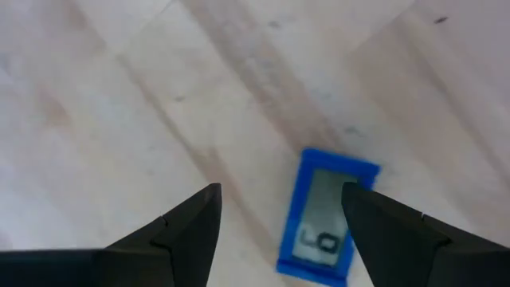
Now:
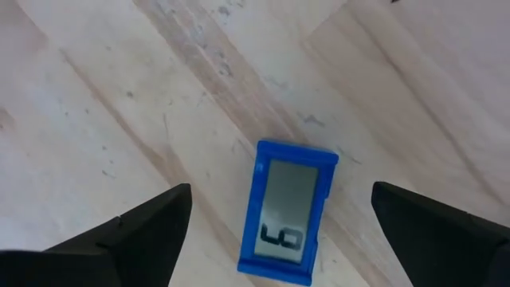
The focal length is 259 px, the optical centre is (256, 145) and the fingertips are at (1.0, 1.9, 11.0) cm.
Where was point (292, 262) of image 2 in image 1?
[328, 265]
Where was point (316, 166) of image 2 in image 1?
[357, 175]
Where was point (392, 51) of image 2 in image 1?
[435, 67]
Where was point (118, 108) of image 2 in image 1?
[168, 112]
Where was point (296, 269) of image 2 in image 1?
[331, 271]
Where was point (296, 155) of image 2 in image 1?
[339, 164]
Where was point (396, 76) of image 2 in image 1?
[437, 92]
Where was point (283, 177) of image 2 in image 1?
[324, 185]
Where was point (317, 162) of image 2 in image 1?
[358, 172]
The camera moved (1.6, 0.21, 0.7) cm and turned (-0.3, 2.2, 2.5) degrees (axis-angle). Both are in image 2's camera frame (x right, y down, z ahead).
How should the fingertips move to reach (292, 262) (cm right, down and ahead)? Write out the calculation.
In image 1: (328, 265)
Lens distortion: small
With the camera's turn undone = (328, 265) rotated by (0.3, -2.2, -2.5) degrees = (322, 259)
Parallax in x = 322 - 292 = 30 px
Pixels from centre = 322 - 256 = 66 px
Depth = (focal length × move right - pixels from centre × move ahead) / parallax = (259 × 1.6 - 66 × 0.7) / 30 = (414.4 - 46.2) / 30 = 368.2 / 30 = 12.3 cm
Right of the camera = (x - centre x) × depth / focal length = (292 - 256) × 12.3 / 259 = 1.7 cm
Down from the camera = (y - centre y) × depth / focal length = (262 - 145) × 12.3 / 259 = 5.6 cm
From the fingertips = (right, down, depth) - fingertips = (1.7, 5.6, 12.3) - (1.0, 1.9, 11.0) = (0.7, 3.7, 1.3) cm
Between the fingers? no
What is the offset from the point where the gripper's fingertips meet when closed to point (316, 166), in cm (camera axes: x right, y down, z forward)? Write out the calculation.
In image 1: (357, 175)
Lens distortion: small
With the camera's turn undone = (357, 175) rotated by (0.3, -2.2, -2.5) degrees = (347, 169)
Parallax in x = 347 - 316 = 31 px
Pixels from centre = 347 - 256 = 91 px
Depth = (focal length × move right - pixels from centre × move ahead) / parallax = (259 × 1.6 - 91 × 0.7) / 31 = (414.4 - 63.7) / 31 = 350.7 / 31 = 11.3 cm
Right of the camera = (x - centre x) × depth / focal length = (316 - 256) × 11.3 / 259 = 2.6 cm
Down from the camera = (y - centre y) × depth / focal length = (166 - 145) × 11.3 / 259 = 0.9 cm
From the fingertips = (right, down, depth) - fingertips = (2.6, 0.9, 11.3) - (1.0, 1.9, 11.0) = (1.6, -1.0, 0.3) cm
Between the fingers? maybe
